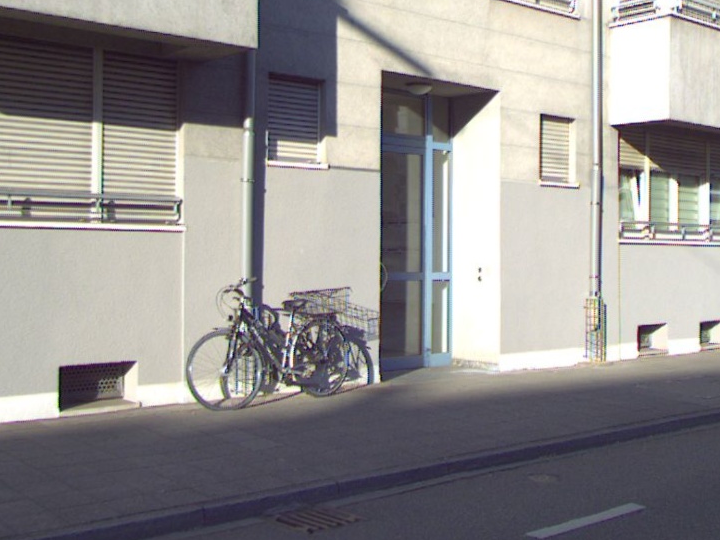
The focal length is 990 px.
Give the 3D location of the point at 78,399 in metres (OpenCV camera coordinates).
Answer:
(-2.39, 1.06, 8.43)

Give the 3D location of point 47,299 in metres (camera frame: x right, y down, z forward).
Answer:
(-2.52, 0.23, 8.00)

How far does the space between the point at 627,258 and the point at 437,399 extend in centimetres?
505

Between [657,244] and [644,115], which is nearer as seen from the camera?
[644,115]

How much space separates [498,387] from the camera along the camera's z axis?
9.97 metres

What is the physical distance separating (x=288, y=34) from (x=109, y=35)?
1.87 metres

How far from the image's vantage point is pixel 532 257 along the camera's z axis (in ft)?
38.9

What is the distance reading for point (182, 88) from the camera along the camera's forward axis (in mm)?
8829

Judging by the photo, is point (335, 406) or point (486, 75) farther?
point (486, 75)

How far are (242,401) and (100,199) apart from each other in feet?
6.77

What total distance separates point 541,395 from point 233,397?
2962mm

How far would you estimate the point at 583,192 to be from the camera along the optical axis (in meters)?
12.5

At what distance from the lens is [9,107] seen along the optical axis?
788 centimetres

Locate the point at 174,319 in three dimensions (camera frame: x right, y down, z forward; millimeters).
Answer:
(-1641, 417, 8794)

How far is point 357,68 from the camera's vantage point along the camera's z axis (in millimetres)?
10044

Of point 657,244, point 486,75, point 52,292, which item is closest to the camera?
point 52,292

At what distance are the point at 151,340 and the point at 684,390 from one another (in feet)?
17.9

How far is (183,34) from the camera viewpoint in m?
8.01

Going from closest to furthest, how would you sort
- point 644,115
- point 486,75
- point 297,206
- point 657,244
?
1. point 297,206
2. point 486,75
3. point 644,115
4. point 657,244

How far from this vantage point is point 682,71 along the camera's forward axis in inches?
485

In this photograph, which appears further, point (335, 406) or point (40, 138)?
point (335, 406)

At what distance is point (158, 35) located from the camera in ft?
26.3

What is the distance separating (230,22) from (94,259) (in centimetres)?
221
